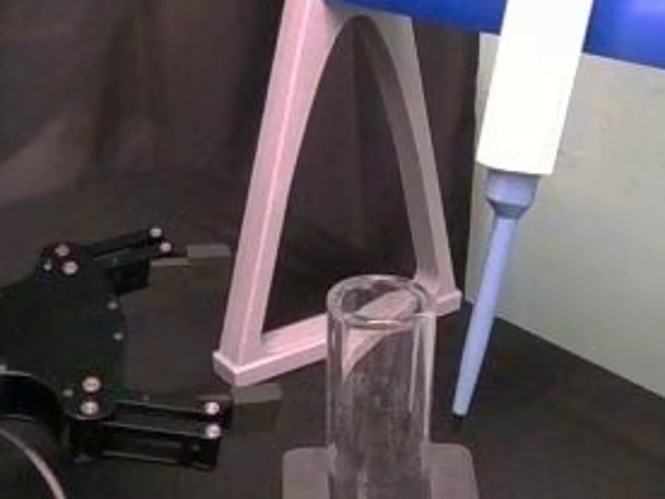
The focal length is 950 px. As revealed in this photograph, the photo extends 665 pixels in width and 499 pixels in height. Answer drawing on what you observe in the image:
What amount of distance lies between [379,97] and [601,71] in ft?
0.664

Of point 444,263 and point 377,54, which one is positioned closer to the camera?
point 377,54

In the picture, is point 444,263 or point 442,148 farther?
point 442,148

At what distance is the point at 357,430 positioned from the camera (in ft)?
0.472

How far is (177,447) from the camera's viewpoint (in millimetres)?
337

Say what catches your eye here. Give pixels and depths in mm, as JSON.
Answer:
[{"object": "upright test tube", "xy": [377, 391], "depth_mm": 142}]

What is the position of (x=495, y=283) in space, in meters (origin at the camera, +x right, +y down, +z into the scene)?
(0.062, 0.012, 0.366)

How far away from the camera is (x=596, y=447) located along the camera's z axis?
18.93 inches

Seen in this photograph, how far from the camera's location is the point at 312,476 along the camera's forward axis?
6.04 inches

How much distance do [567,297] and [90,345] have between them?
2.262 feet

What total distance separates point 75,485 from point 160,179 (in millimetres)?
407

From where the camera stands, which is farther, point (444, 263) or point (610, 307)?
point (610, 307)

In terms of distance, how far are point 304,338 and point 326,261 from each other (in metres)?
0.141

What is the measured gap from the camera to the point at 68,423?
323mm

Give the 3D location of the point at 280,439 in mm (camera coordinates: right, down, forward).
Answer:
(-26, 95, 484)

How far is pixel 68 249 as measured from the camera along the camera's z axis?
0.377m

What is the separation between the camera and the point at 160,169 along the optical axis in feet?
2.760

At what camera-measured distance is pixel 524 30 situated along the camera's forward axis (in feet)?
1.084
